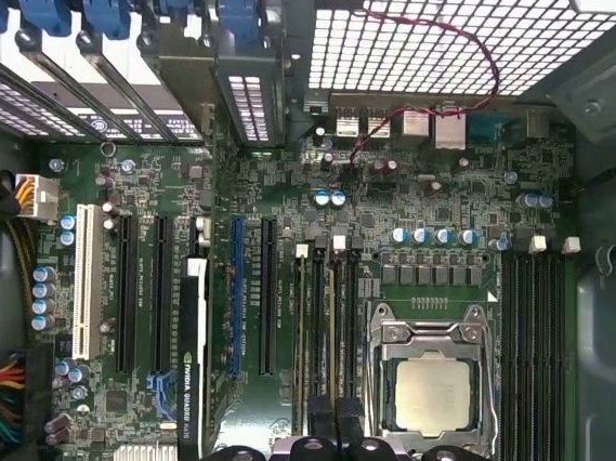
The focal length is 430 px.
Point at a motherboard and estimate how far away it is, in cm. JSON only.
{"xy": [226, 286], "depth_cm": 21.3}
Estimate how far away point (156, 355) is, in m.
0.24
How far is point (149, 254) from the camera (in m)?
0.25
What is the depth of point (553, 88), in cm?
20.8
